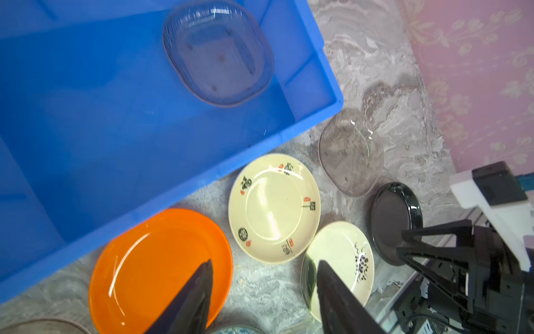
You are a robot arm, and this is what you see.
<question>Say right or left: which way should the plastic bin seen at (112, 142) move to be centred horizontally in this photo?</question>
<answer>Right</answer>
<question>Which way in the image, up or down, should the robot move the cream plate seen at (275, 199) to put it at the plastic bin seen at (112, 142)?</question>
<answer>Up</answer>
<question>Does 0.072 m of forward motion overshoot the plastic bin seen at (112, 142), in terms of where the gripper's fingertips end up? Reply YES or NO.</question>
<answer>NO</answer>
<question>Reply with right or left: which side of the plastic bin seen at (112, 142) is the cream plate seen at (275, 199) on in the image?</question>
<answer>Right</answer>
